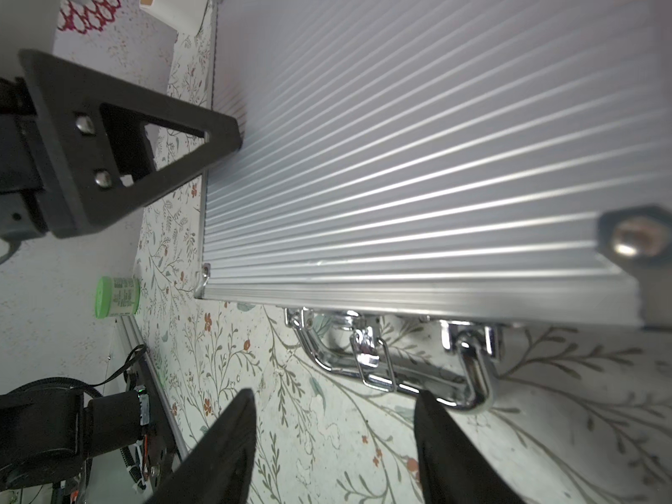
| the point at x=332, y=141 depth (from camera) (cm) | 10.5 |
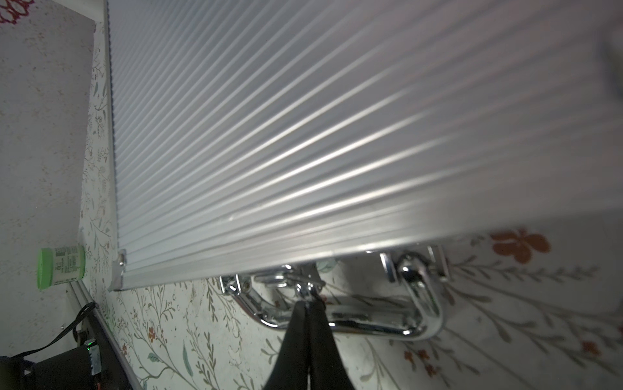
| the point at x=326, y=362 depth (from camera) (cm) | 6.3 |
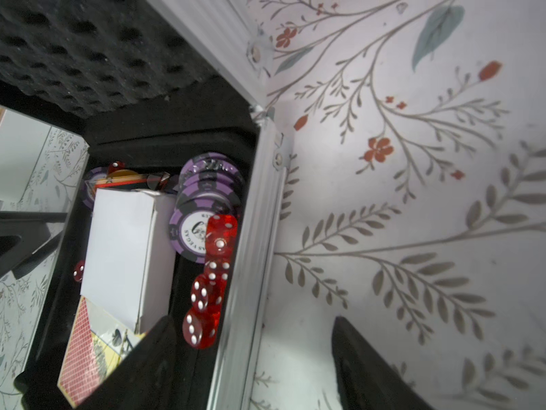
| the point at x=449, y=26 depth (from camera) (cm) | 11.8 |
